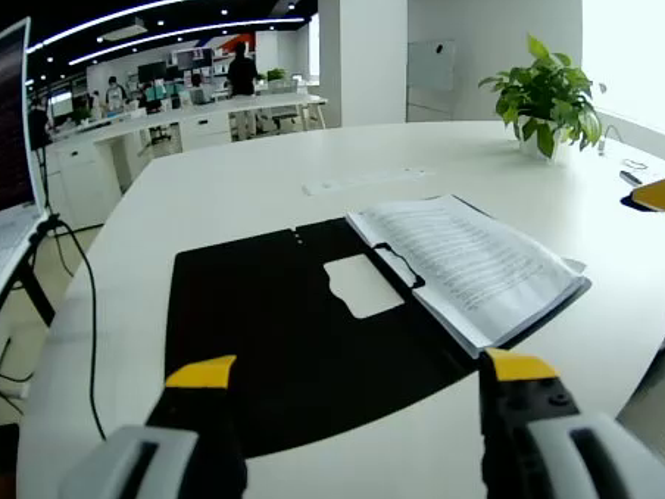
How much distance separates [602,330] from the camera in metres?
0.24

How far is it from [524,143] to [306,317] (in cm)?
87.9

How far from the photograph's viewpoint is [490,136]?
1.04m

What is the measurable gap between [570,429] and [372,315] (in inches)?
10.25

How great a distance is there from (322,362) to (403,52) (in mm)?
3231

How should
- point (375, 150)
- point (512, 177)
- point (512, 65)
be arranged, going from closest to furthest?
point (512, 177) < point (375, 150) < point (512, 65)

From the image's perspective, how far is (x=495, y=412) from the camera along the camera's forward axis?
2.76 inches

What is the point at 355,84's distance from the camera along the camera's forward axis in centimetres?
265.4

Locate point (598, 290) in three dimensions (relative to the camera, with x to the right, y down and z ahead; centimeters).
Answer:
(33.8, 6.5, 28.8)

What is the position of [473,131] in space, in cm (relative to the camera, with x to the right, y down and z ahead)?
(56.1, -46.6, 108.5)

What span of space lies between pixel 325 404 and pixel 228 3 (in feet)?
22.98

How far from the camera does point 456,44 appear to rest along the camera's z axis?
2.59 meters

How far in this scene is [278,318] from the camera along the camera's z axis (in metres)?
0.32

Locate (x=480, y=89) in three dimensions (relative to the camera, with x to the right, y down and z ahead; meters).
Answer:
(1.459, -1.577, 2.524)

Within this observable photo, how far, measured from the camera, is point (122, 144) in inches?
96.62

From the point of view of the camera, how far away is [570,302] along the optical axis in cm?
28.4

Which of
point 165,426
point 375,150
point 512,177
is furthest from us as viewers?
point 375,150

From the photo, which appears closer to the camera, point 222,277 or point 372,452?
point 372,452

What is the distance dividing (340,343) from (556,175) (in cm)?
74.5

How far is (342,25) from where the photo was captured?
229.7 cm

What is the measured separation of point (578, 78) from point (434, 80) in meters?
2.83

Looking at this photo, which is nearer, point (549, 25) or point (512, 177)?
point (512, 177)
